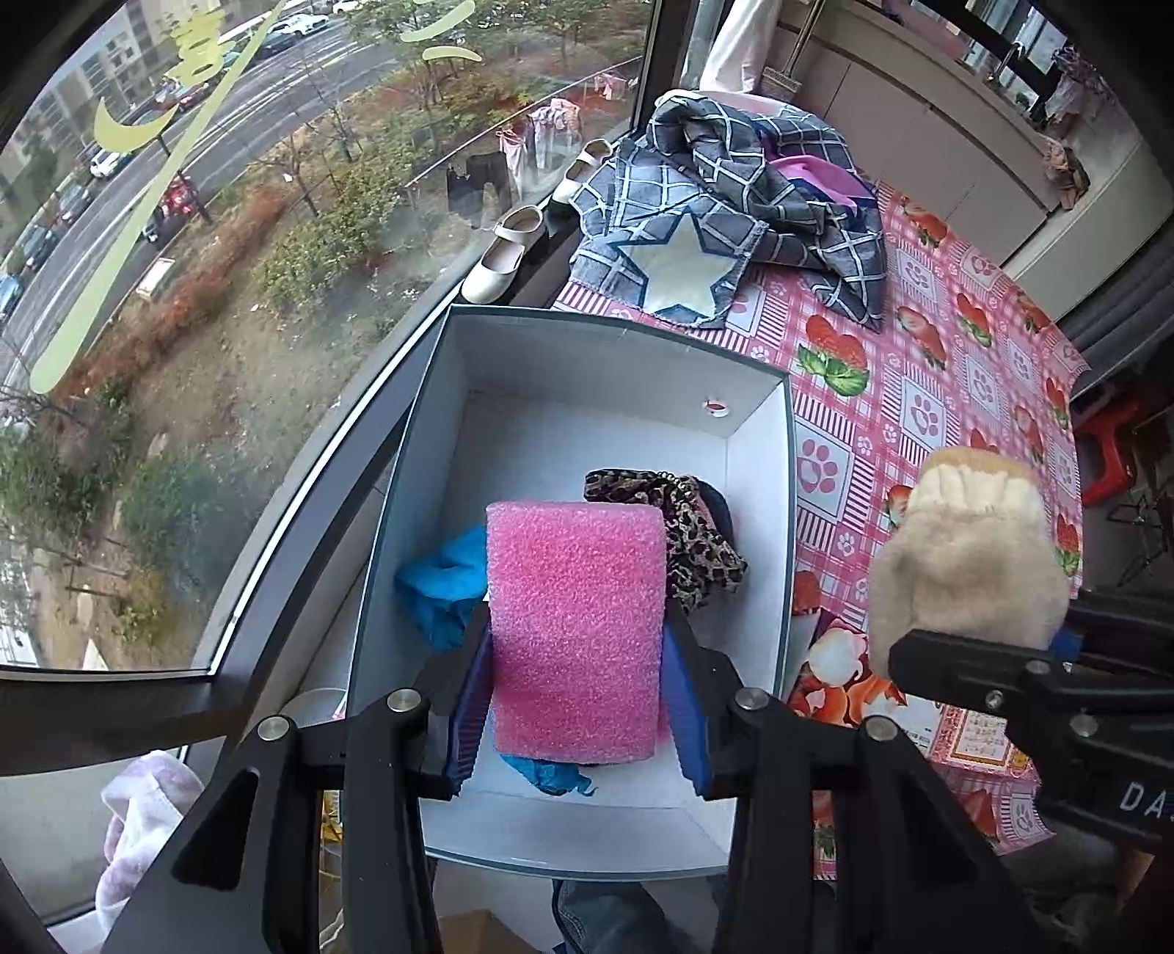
In a depth map coloured red for near and blue for far, would the star near (x=679, y=269) be redder than the pink sponge near (x=577, y=574)?
No.
Which of the pink sponge near (x=577, y=574) or the star near (x=679, y=269) could a straight wire from the camera reach using the shorter length?
The pink sponge.
